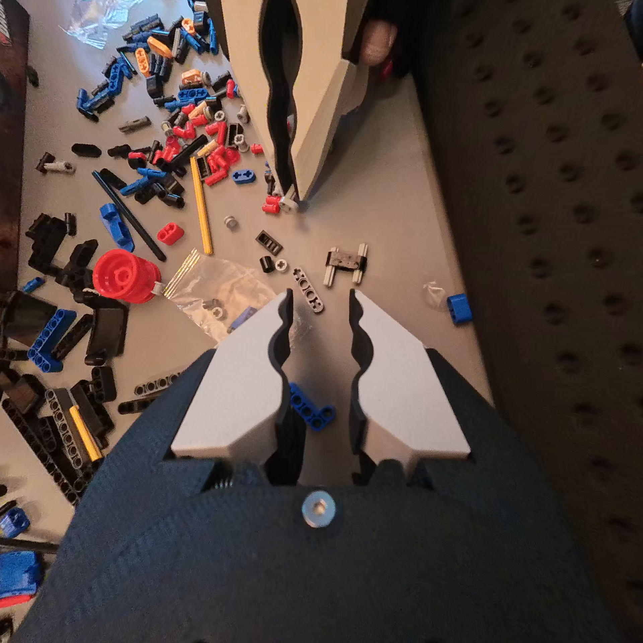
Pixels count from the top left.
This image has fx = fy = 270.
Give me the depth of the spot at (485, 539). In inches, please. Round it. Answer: 2
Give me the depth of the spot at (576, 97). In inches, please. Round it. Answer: 5
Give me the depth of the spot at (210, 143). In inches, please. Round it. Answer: 7
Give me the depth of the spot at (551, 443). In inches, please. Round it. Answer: 5
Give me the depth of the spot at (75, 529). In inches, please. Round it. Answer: 2
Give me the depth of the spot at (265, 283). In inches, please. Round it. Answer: 7
